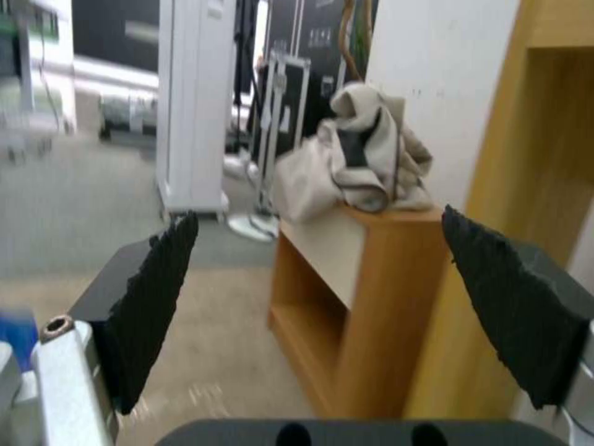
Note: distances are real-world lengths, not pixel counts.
**How far does the point at (176, 90) sit from the point at (56, 206)? A rough figure will do.**
Just about 0.8 m.

**Camera distance of the point at (207, 148)? A rough figure will do.**
I'd estimate 1.6 m.

**0.4 m: is the point at (294, 215) farther than that from the camera?**
yes

**Please tell me the depth of the point at (56, 206) as seen from the camera. A rough figure will do.**
It's 1.5 m away.

